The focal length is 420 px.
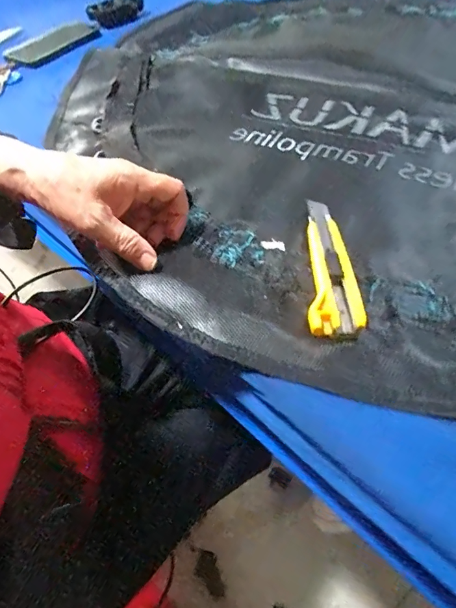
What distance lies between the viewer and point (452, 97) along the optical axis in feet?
1.891

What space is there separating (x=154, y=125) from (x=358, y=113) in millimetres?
243

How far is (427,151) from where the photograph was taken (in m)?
0.477

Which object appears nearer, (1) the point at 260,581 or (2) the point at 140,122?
(2) the point at 140,122

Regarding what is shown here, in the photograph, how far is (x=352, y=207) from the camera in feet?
1.549

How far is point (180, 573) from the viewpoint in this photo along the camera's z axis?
81.7cm

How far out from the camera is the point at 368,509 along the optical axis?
0.285 meters

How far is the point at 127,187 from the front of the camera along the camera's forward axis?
1.186 ft

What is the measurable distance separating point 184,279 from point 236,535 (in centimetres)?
73.7

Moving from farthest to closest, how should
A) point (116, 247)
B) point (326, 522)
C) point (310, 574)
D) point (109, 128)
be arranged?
point (310, 574)
point (326, 522)
point (109, 128)
point (116, 247)

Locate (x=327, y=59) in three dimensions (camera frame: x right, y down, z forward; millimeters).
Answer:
(138, -340, 647)

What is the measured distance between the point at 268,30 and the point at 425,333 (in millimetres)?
647

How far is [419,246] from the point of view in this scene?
1.399ft

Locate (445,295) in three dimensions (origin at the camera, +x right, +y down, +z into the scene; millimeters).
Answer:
(177, -4, 357)

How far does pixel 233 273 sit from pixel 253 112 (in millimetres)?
283

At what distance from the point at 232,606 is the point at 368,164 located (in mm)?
837

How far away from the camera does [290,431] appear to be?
31.9cm

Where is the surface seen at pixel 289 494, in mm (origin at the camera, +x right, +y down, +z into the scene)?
(144, 453, 949)

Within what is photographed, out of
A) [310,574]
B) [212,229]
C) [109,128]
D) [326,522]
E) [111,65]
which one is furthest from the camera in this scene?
[310,574]

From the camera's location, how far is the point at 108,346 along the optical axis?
1.402ft

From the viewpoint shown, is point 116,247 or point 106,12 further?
point 106,12

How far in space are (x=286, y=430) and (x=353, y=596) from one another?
71.9cm

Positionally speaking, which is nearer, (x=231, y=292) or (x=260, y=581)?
(x=231, y=292)
